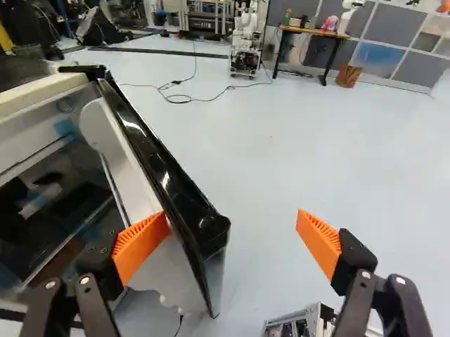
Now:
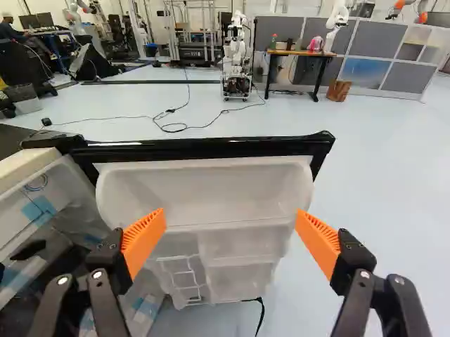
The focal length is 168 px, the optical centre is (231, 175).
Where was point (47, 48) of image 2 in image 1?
[54, 9]
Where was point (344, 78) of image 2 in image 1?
[355, 63]
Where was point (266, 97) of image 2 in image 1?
[274, 77]
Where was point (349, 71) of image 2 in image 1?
[362, 57]
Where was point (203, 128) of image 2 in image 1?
[207, 101]
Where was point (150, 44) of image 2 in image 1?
[160, 12]
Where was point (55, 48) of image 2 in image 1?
[62, 9]
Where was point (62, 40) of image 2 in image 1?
[70, 1]
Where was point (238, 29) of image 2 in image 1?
[251, 0]
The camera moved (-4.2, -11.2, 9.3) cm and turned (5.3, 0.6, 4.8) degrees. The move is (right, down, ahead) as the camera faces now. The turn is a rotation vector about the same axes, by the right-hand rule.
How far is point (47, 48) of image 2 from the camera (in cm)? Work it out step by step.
Same point in image 1: (54, 9)
Lens distortion: too large to triangulate
Depth by eye ≈ 398.4 cm
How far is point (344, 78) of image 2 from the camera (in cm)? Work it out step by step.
Same point in image 1: (355, 63)
Lens distortion: small
Without the rotation = (355, 63) rotated by (-5.3, -0.6, -4.8) degrees = (337, 76)
Shift in x = 337 − 344 = -7 px, too small to triangulate
Depth by eye ≈ 311.4 cm
